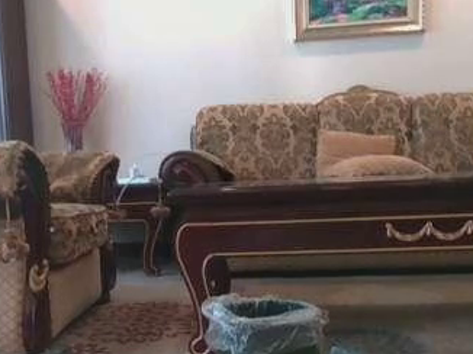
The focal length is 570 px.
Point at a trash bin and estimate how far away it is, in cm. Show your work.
Location: (264, 340)
Edge pixels: (216, 351), (319, 351)
Span in the image = 319 − 216 = 103 px
Physical span ≈ 21.2 cm
Distance from the camera = focal length × physical span / span in the image = 570 × 21.2 / 103 = 117.3 cm
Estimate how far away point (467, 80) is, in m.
3.55
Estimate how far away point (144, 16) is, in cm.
382.0
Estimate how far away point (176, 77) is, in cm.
382.2
